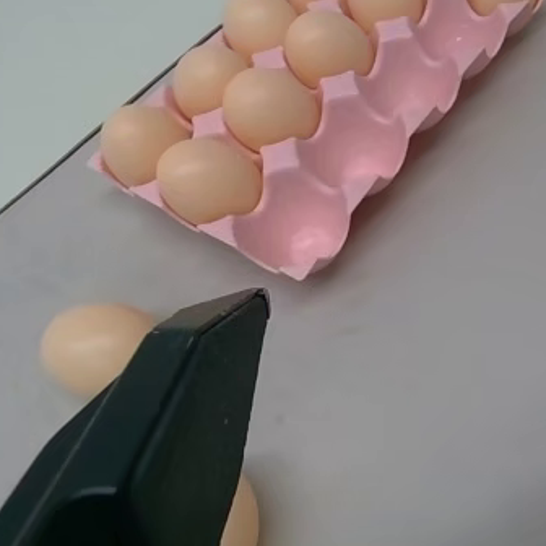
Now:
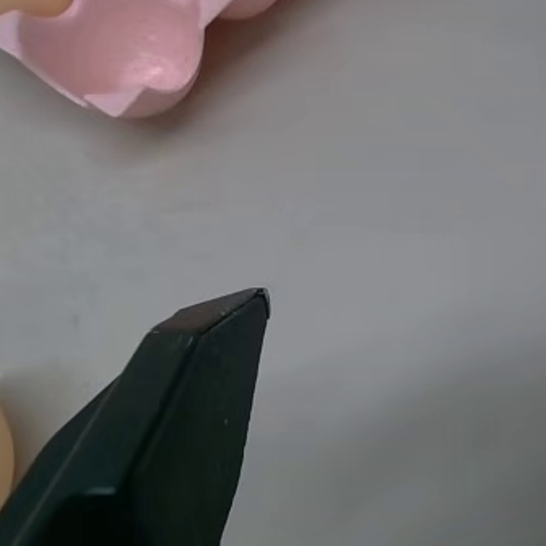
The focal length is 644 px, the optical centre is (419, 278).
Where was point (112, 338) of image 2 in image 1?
[308, 433]
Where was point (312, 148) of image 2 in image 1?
[430, 286]
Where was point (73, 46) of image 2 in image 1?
[263, 232]
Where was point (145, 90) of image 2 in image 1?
[316, 260]
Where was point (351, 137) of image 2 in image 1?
[457, 275]
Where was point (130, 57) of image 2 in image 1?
[299, 234]
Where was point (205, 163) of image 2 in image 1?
[356, 303]
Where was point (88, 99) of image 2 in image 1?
[282, 270]
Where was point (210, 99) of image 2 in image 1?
[354, 256]
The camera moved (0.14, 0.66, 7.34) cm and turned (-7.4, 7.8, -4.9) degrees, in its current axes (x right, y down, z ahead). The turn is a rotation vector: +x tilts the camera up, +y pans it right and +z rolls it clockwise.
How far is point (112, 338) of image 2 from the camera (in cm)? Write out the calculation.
In image 1: (308, 433)
Lens distortion: small
Without the rotation = (308, 433) rotated by (7.4, -7.8, 4.9) degrees = (209, 337)
Disparity in x = 209 - 112 = 97 px
Pixels from centre = 209 - 419 = -210 px
Depth = (focal length * move right - pixels from centre * move ahead) / disparity = (644 * 0.14 - (-210) * 7.34) / 97 = (90.16 - (-1541.4)) / 97 = 1631.56 / 97 = 16.8 cm
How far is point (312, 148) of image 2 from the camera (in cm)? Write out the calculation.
In image 1: (430, 286)
Lens distortion: small
Without the rotation = (430, 286) rotated by (7.4, -7.8, 4.9) degrees = (345, 199)
Disparity in y = 199 - 148 = 51 px
Pixels from centre = 199 - 278 = -79 px
Depth = (focal length * move down - pixels from centre * move ahead) / disparity = (644 * 0.66 - (-79) * 7.34) / 51 = (425.04 - (-579.86)) / 51 = 1004.9 / 51 = 19.7 cm
